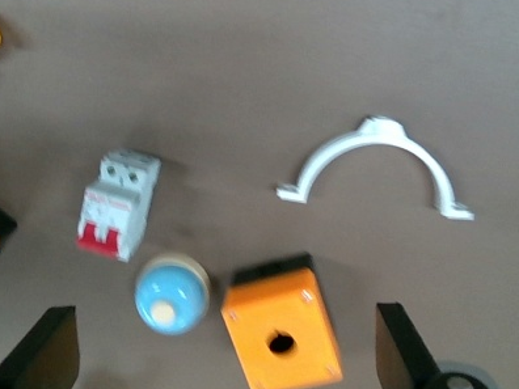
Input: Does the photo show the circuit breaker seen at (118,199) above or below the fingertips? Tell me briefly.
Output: In the photo, the circuit breaker seen at (118,199) is above the fingertips.
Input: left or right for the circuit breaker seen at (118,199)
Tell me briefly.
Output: left
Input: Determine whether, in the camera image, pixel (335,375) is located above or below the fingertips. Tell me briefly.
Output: Pixel (335,375) appears below the fingertips in the camera image.
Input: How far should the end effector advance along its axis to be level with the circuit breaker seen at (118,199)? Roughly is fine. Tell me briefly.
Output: That'd be 8 inches.
